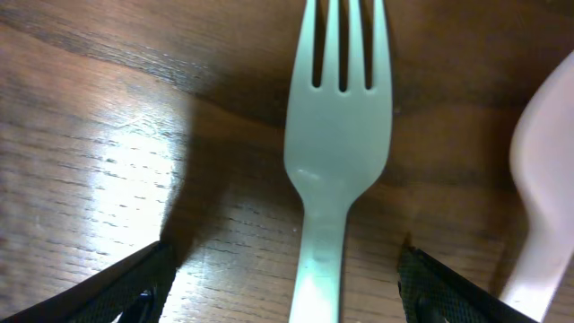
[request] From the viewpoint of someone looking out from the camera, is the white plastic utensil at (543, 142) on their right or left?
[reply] Right
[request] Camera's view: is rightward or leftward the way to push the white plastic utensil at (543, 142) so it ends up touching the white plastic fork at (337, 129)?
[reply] Leftward
